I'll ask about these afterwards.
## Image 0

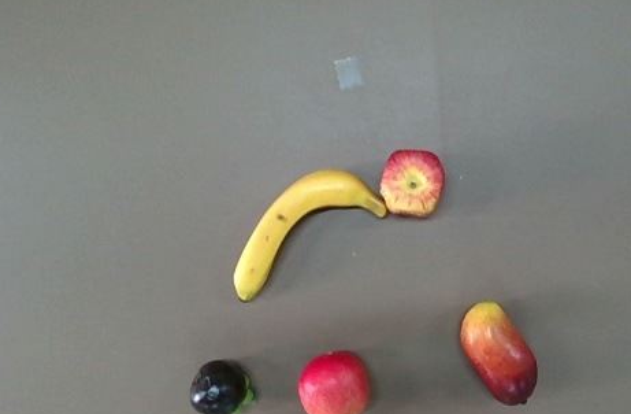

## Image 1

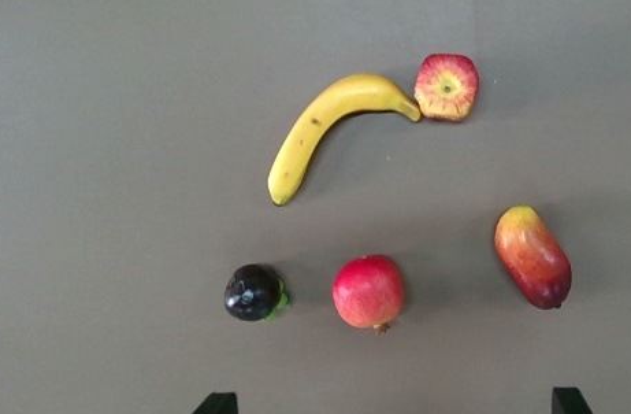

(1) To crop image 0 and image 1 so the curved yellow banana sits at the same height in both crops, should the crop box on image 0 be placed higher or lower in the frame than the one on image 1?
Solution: lower
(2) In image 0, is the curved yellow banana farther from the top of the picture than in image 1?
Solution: yes
